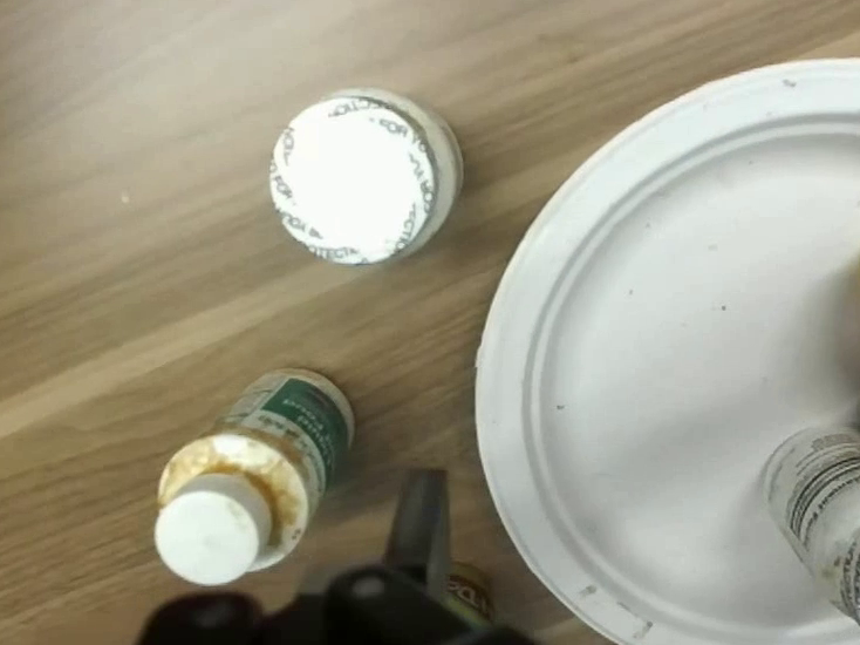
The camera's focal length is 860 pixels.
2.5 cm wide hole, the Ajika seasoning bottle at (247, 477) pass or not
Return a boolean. False
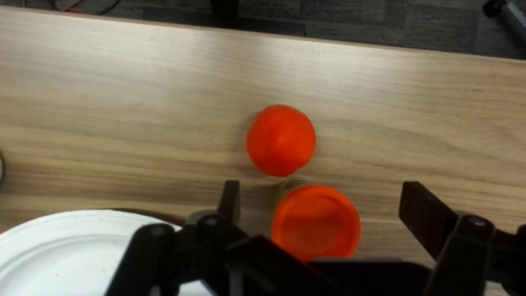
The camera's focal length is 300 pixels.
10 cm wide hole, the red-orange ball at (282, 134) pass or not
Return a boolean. True
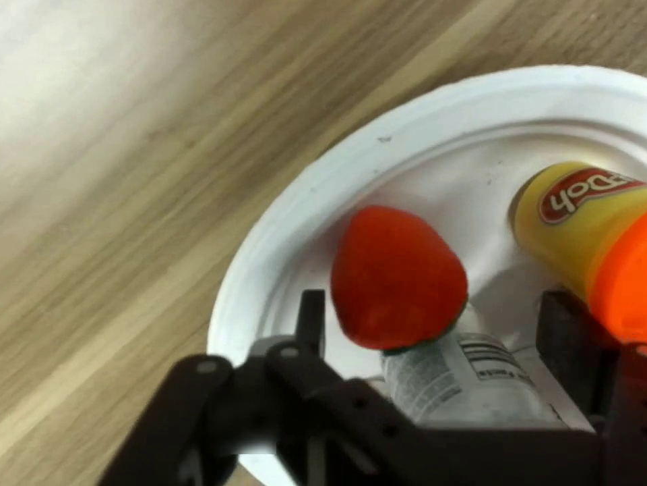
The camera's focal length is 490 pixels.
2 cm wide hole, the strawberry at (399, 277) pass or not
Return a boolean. False
